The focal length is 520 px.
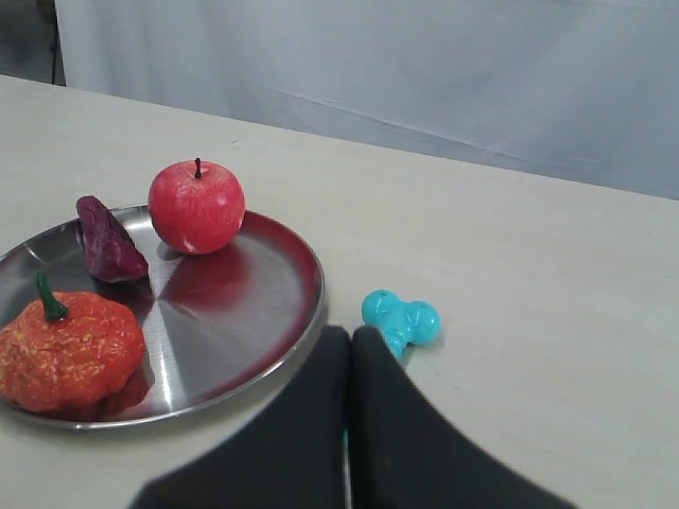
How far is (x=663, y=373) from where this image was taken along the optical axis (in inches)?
14.75

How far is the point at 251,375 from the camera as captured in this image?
345 mm

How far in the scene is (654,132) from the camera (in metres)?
0.89

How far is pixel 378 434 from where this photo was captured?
74mm

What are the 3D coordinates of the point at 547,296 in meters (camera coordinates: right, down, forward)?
(0.177, 0.054, 0.445)

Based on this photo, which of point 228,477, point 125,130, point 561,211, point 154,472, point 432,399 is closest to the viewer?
point 228,477

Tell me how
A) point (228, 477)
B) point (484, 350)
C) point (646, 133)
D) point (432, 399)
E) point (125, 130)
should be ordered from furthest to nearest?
point (646, 133) > point (125, 130) > point (484, 350) > point (432, 399) > point (228, 477)

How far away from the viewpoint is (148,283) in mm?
425

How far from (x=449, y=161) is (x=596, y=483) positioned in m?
0.45

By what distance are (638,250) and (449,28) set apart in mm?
558

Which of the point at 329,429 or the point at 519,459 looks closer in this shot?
the point at 329,429

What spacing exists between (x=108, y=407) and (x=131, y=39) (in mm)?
933

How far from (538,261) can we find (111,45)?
969mm

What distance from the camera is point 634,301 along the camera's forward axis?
17.54 inches

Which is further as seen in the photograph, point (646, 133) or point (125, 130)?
point (646, 133)

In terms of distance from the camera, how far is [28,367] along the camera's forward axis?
0.29 meters

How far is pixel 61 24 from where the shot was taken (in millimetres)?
1033

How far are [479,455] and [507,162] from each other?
99.6 centimetres

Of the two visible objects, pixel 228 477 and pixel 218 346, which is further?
pixel 218 346

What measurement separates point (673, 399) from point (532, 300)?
11.9cm

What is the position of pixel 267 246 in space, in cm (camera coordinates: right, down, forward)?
(-6.4, 1.2, 47.1)

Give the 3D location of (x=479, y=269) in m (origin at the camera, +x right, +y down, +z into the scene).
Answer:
(0.127, 0.034, 0.473)

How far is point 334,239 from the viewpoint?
0.50 meters
